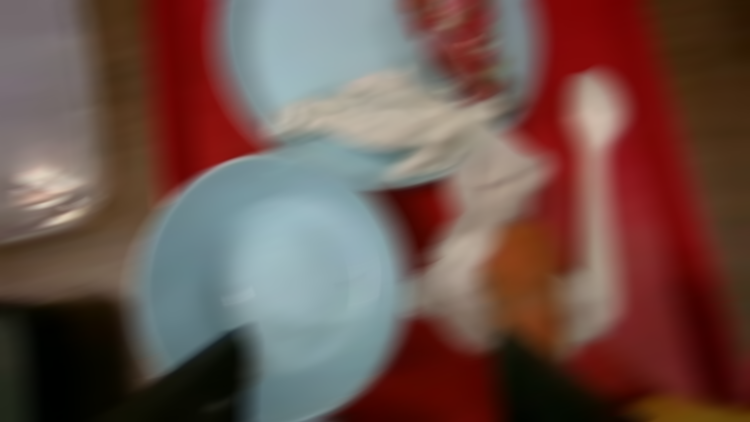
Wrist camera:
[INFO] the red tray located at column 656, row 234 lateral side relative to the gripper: right
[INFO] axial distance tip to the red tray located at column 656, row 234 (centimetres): 13
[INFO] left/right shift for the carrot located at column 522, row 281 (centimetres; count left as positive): -7
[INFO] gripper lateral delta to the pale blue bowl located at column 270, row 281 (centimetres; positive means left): 6
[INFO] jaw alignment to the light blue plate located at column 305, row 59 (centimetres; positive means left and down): (4, -5)
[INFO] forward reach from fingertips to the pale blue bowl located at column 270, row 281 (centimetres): 10
